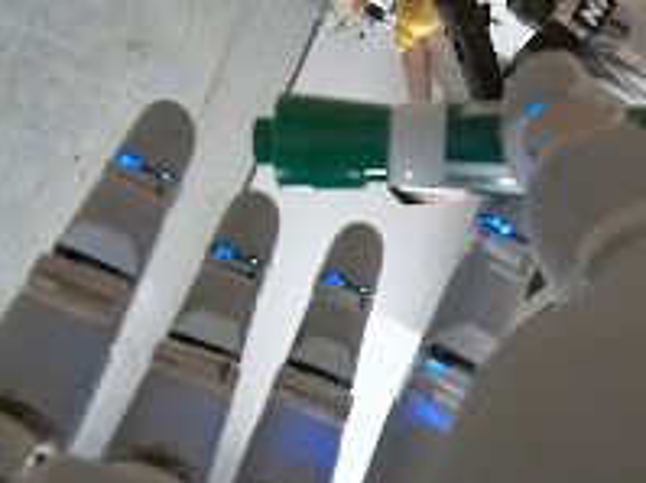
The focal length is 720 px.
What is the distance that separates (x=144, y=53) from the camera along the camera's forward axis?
4.303 ft

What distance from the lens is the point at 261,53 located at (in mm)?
2007

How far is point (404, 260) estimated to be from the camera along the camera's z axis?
2.436m

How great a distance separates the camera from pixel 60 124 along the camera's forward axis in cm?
113.4

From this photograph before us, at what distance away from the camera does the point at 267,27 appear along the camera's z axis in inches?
77.55
